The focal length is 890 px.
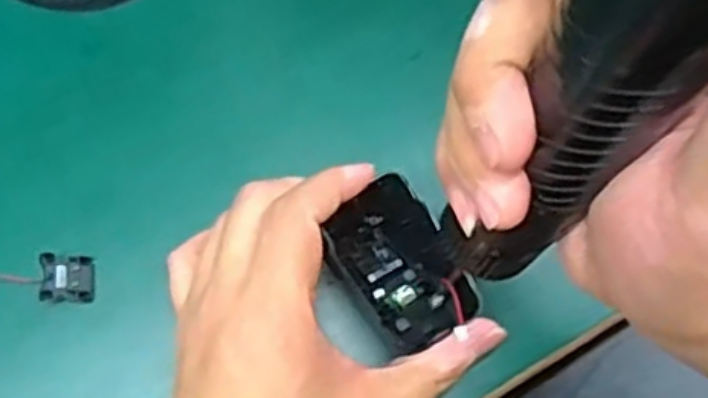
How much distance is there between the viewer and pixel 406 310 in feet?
1.22

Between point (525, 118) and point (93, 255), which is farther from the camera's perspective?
point (93, 255)

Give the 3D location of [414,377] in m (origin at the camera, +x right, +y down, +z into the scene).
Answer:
(0.023, 0.069, 0.350)

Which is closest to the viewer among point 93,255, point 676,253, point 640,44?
point 640,44

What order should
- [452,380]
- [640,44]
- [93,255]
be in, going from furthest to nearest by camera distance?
[93,255] > [452,380] > [640,44]

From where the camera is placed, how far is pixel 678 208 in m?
0.21

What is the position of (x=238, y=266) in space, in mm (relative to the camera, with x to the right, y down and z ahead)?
(-44, 26, 336)

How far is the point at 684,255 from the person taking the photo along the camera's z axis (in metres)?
0.21

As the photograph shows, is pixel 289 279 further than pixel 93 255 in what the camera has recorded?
No

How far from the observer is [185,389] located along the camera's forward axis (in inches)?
13.36

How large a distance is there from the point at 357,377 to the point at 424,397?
3.0 cm

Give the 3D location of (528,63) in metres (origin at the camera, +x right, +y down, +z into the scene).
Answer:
(0.043, -0.034, 0.225)

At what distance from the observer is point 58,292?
376 mm

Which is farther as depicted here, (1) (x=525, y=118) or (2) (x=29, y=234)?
(2) (x=29, y=234)

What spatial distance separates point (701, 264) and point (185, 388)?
201mm

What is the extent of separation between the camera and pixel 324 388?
32.5 cm

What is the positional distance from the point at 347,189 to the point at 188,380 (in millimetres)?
96

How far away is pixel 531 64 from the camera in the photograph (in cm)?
22.5

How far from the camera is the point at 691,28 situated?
0.18 meters

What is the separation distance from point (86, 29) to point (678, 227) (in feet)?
0.98

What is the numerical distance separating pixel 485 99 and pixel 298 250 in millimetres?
125

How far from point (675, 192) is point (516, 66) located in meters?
0.05

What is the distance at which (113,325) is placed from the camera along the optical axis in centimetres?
38.6
